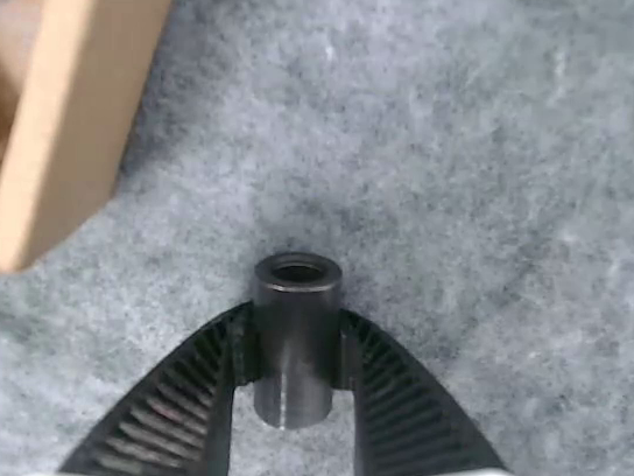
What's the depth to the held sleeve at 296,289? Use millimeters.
102 millimeters
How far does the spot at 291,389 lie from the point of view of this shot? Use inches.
4.4 inches
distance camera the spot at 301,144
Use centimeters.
11.3 centimeters
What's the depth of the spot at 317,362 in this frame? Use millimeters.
110 millimeters
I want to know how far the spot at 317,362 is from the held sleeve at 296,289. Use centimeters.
1.8 centimeters
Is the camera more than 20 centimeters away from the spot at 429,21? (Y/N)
N
